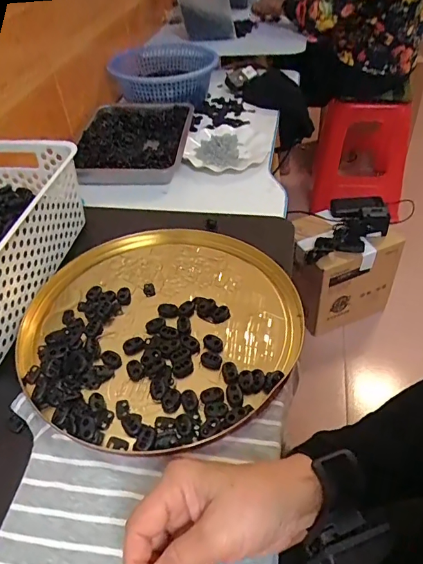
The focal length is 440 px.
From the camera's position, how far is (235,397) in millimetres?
399

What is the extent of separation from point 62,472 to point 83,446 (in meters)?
0.025

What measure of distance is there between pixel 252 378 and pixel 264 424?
43 millimetres

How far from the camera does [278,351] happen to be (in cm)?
43.8

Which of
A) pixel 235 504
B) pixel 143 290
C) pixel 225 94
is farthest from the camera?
pixel 225 94

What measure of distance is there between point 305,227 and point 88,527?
112.8cm

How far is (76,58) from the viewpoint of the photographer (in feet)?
3.329

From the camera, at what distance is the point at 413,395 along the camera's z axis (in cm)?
37.0

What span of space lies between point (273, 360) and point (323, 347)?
1061 mm

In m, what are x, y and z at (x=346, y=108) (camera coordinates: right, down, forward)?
(0.503, -0.646, 1.625)

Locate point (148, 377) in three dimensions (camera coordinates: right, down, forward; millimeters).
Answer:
(-61, 92, 423)

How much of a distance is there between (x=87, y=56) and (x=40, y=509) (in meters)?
0.998

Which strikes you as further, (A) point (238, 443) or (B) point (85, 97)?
(B) point (85, 97)

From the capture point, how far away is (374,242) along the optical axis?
4.169ft

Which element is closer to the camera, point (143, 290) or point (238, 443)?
point (238, 443)

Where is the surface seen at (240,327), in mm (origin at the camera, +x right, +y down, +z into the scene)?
(30, 49, 465)

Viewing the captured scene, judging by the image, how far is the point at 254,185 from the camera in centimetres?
87.8

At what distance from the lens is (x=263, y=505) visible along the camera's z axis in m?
0.270

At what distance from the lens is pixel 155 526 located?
0.914 ft

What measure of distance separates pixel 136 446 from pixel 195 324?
0.141 metres

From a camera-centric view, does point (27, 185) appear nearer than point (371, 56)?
Yes

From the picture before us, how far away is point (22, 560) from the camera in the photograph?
1.066 feet

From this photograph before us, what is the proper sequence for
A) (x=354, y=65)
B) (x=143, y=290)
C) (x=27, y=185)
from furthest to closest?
(x=354, y=65) → (x=27, y=185) → (x=143, y=290)
